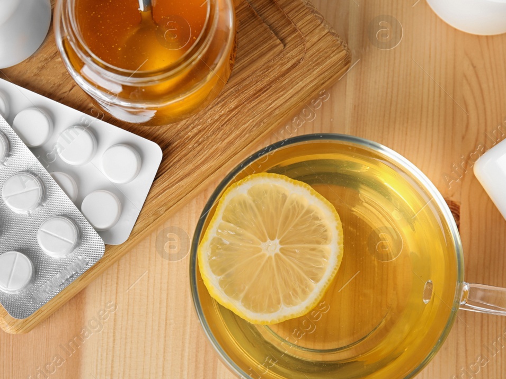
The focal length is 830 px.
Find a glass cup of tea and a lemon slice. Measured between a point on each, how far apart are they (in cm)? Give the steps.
Glass cup of tea: at (366, 286), depth ~ 34.0 cm
Lemon slice: at (270, 248), depth ~ 32.8 cm
Difference across the image ~ 4.3 cm
Depth difference = 34.0 - 32.8 = 1.2 cm
Distance = sqrt(difference across the image**2 + depth difference**2) = sqrt(4.3**2 + 1.2**2) = 4.5 cm
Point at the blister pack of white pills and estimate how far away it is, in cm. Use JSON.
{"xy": [81, 154], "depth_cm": 33.8}
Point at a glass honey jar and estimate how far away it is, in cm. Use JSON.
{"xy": [148, 46], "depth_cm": 30.1}
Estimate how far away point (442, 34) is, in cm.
36.1
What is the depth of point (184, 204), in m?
0.349
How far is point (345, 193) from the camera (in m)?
0.345
